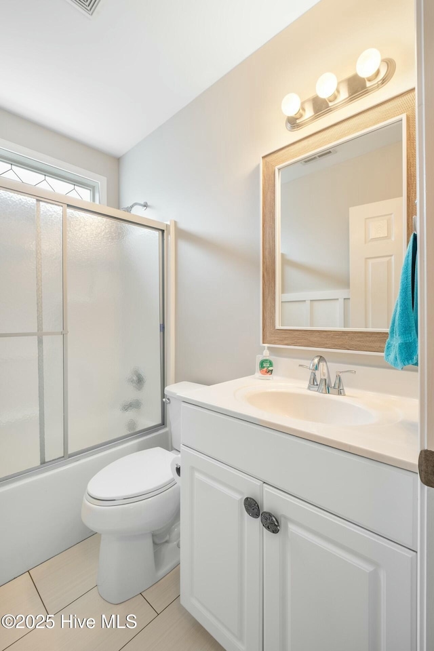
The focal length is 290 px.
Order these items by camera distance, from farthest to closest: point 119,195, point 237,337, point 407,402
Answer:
point 119,195 > point 237,337 > point 407,402

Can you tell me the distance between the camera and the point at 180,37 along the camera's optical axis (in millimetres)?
1362

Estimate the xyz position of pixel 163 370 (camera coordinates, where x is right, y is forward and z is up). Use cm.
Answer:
(-36, 197, -30)

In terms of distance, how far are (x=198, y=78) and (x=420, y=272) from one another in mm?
1731

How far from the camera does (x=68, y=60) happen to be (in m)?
1.48

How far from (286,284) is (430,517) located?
0.96 metres

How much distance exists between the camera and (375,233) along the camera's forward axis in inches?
41.6

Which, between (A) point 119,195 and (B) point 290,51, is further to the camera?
(A) point 119,195

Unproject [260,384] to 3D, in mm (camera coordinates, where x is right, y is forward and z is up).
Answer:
(178, 1207, -245)

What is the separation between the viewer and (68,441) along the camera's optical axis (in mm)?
1529

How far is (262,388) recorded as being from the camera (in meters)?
1.15

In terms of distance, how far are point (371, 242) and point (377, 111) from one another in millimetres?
448

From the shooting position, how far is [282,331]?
1.31 meters

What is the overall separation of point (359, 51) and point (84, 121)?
1.67m

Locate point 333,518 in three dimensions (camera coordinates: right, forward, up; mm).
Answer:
(264, 660, -436)

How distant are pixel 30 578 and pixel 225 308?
1506mm

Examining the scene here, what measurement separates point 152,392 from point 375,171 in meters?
1.66

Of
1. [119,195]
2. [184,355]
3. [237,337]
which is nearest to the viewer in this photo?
[237,337]

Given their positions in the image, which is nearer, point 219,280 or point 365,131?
point 365,131

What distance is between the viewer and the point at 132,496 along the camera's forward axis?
1149mm

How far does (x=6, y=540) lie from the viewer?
1.26 meters

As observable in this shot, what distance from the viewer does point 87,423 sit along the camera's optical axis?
5.38 ft
